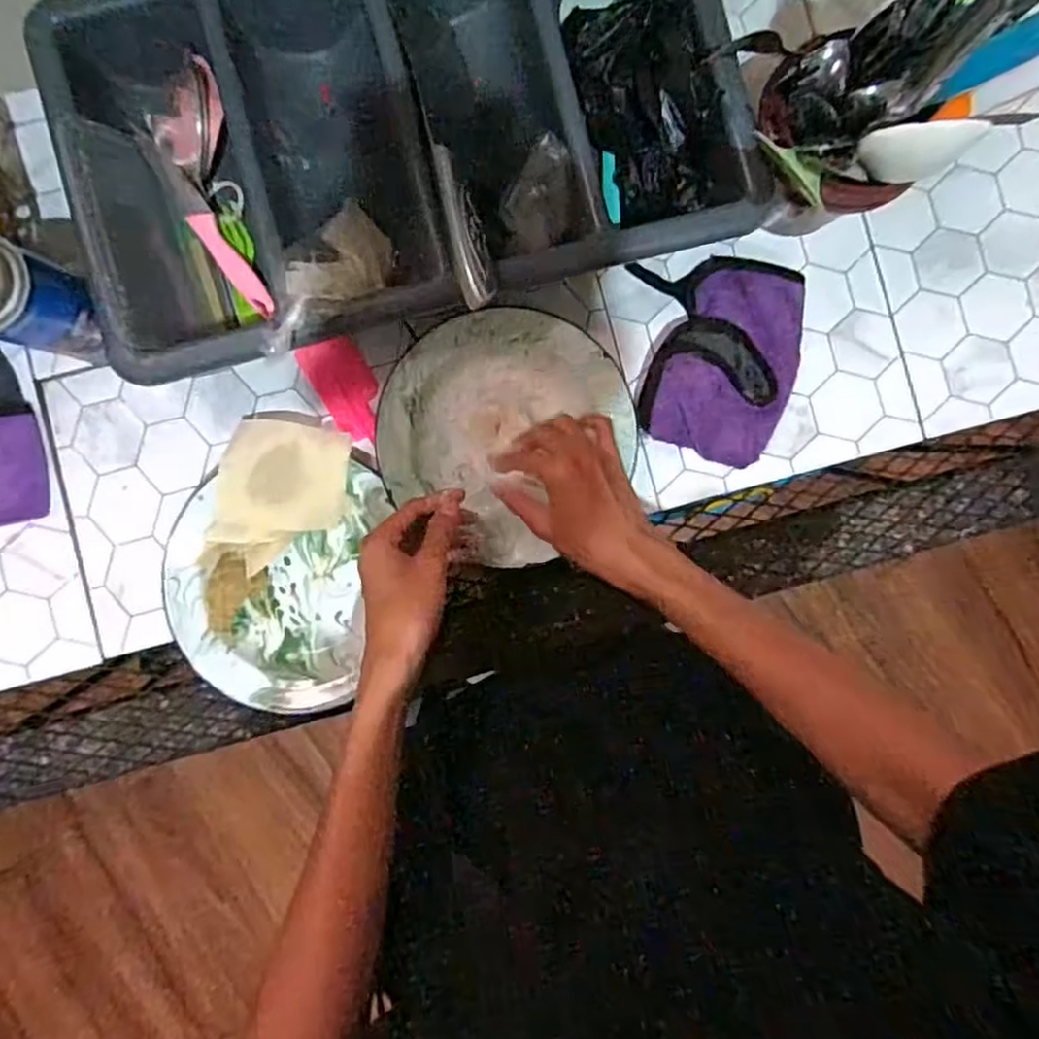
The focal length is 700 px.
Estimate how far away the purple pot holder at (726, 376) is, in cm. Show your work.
Endpoints: (723, 256), (723, 466)
Real size ≈ 18.3 cm
Apparent size = 466 − 256 = 210 px
Distance = focal length × real size / apparent size = 700 × 18.3 / 210 = 61.0 cm
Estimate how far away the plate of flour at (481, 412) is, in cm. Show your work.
Endpoints: (375, 436), (639, 436)
Real size ≈ 22.4 cm
Apparent size = 639 − 375 = 264 px
Distance = focal length × real size / apparent size = 700 × 22.4 / 264 = 59.4 cm
